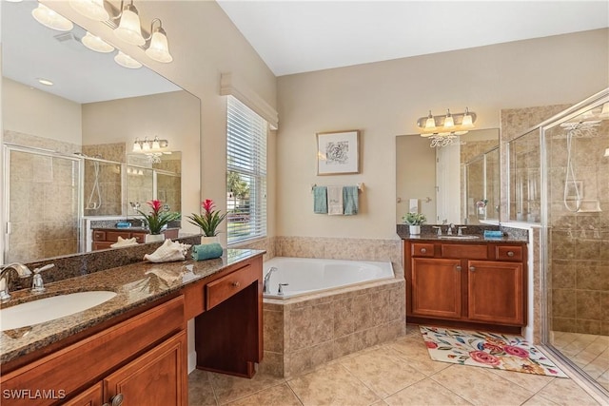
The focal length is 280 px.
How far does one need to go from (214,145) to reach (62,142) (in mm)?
1113

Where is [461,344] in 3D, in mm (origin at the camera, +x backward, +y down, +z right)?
(-2285, 1171, 1293)

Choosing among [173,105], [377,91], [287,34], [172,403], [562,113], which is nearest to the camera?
[172,403]

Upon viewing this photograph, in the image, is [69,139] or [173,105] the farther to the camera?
[173,105]

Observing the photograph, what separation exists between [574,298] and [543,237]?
59cm

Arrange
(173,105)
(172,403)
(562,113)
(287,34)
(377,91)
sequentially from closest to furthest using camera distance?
1. (172,403)
2. (173,105)
3. (562,113)
4. (287,34)
5. (377,91)

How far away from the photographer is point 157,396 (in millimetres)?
995

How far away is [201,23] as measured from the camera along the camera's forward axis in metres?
2.05

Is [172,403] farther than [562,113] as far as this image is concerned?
No

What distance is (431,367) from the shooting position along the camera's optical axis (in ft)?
6.49

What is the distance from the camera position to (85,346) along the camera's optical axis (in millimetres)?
726

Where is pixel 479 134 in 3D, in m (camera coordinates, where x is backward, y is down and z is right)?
(-2.94, -0.73, 1.85)

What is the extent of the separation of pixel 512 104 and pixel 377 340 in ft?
8.91

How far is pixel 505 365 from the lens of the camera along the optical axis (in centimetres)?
199

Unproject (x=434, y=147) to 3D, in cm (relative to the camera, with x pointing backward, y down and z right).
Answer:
(-304, -61, 143)

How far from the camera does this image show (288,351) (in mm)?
1900

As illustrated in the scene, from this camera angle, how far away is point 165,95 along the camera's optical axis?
1.72 metres

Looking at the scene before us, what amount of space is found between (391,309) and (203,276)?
176 cm

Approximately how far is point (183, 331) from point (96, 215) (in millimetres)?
701

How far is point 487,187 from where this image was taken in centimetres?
295

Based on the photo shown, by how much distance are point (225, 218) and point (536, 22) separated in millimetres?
3335

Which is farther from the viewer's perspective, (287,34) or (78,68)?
(287,34)

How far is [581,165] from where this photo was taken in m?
2.33
